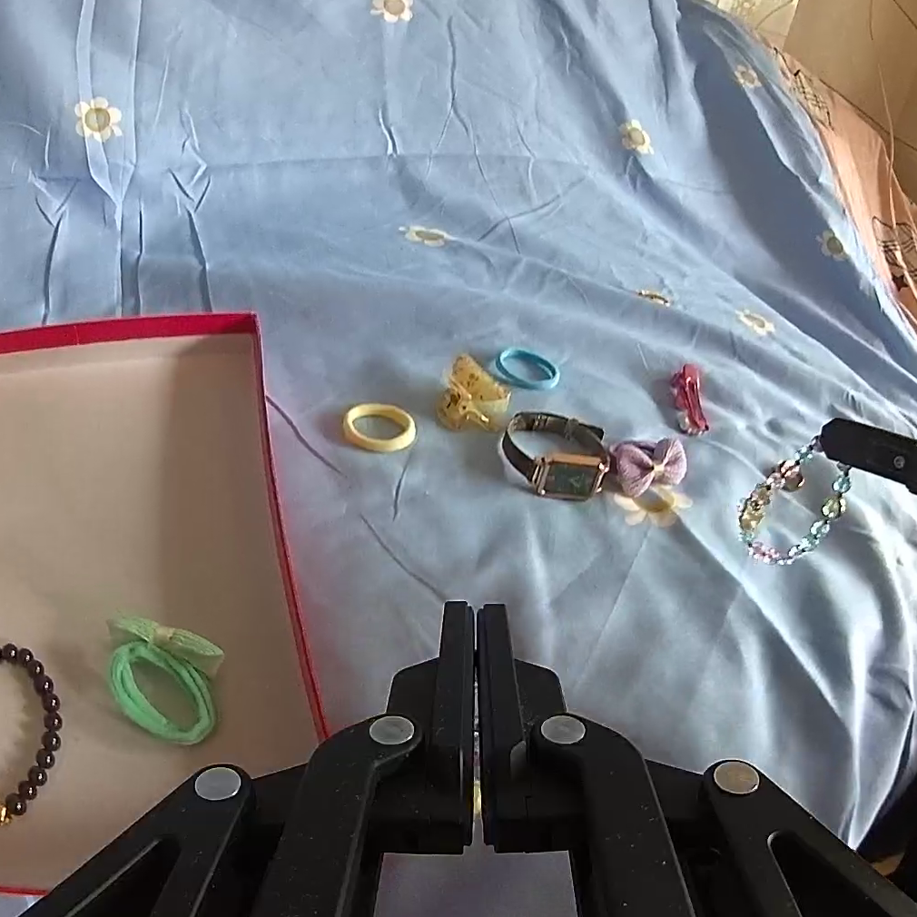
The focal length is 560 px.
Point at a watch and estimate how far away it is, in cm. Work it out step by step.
Pixel: (559, 476)
Edges: (501, 445), (607, 468)
Span in the image = √((607 - 501)² + (468 - 445)²) = 108 px
Actual span ≈ 5.7 cm
Distance from the camera = focal length × actual span / span in the image = 560 × 5.7 / 108 = 29.6 cm
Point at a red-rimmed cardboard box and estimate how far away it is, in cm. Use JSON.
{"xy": [75, 476], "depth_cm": 22.6}
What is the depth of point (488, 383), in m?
0.310
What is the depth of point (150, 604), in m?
0.197
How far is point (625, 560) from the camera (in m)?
0.262
